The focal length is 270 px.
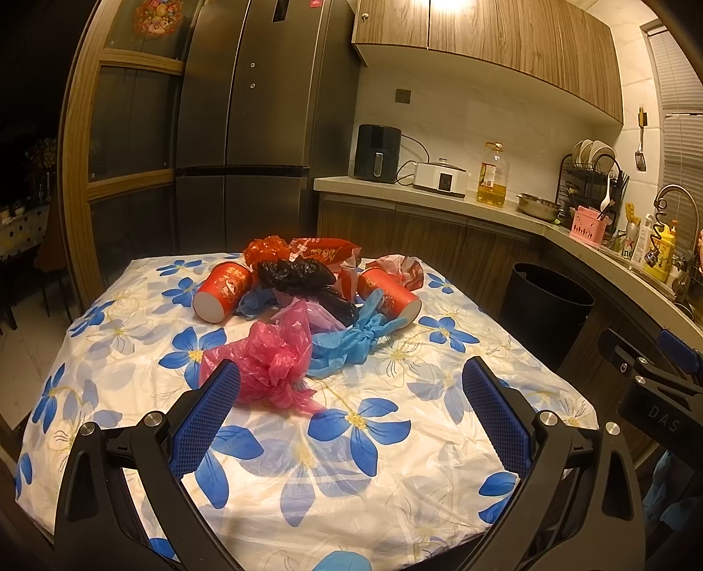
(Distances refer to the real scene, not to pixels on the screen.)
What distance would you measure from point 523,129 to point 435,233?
996 millimetres

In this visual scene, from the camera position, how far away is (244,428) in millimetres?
207

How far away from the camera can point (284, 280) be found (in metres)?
0.330

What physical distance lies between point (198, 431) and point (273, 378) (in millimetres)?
150

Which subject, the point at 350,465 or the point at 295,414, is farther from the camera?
the point at 295,414

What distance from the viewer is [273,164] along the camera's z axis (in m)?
0.927

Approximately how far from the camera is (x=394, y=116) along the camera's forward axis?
52.43 inches

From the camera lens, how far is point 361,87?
1292 millimetres

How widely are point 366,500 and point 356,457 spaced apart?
4.4 cm

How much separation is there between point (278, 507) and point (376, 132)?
1416 millimetres

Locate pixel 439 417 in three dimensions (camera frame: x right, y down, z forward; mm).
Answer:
(99, 143, 263)

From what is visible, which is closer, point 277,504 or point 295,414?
point 277,504

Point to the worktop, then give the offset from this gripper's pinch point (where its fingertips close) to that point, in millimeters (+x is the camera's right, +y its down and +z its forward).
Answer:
[395, 460], offset (42, 123, 78)

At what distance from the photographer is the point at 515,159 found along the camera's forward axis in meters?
1.251

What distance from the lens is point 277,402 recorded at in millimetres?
223

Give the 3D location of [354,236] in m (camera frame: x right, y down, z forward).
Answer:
(0.020, -0.213, 1.116)

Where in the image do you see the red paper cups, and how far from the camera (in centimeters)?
(224, 286), 34.2 centimeters

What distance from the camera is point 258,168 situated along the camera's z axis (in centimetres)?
95.0

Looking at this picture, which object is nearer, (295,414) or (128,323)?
(295,414)
